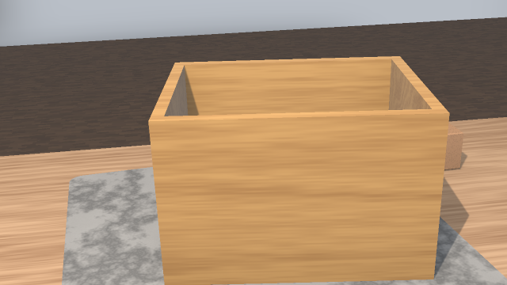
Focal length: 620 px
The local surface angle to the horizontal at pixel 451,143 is 90°.
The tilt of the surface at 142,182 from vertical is 90°.
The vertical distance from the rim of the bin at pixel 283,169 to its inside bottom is 4.1 inches.
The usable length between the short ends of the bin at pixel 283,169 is 6.1 inches.
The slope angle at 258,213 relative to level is 90°.
